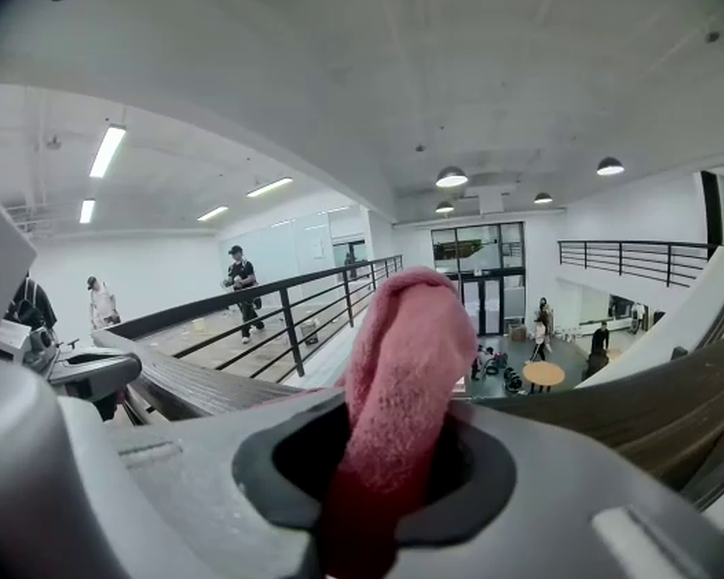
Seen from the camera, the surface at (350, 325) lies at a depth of 2.886 meters.
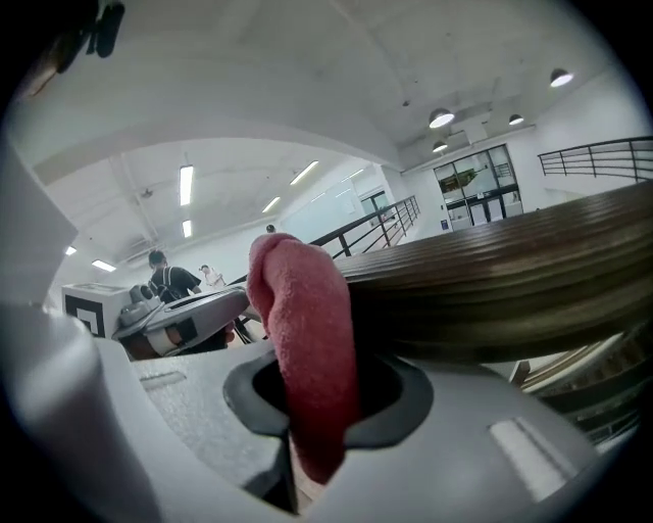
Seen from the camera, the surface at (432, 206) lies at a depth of 5.676 meters.
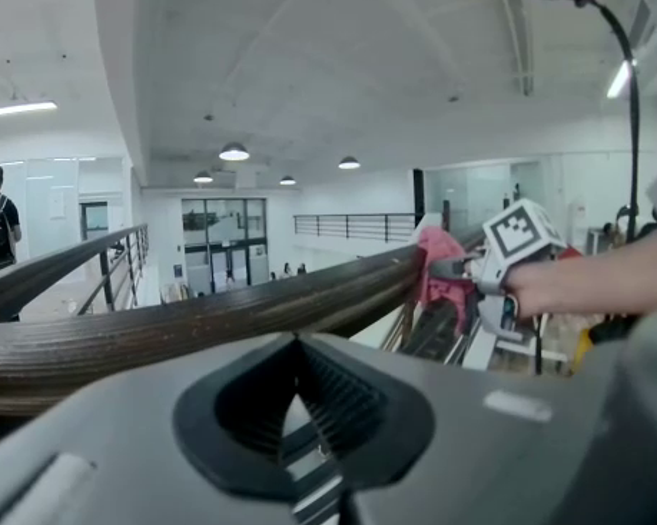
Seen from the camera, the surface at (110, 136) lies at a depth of 2.500 meters.
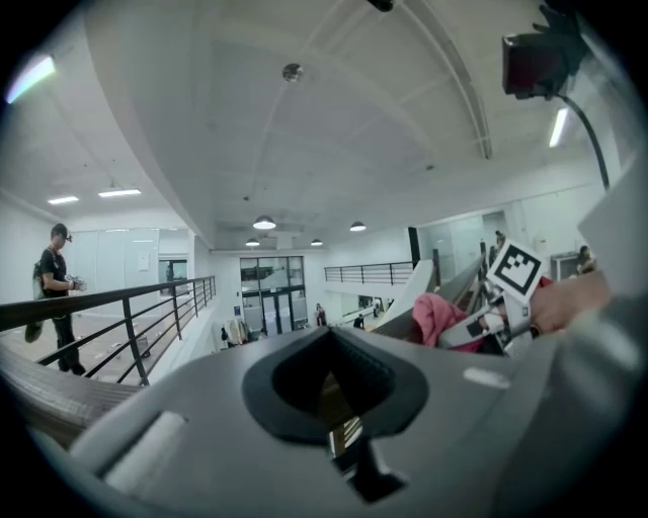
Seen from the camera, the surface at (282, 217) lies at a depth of 6.136 meters.
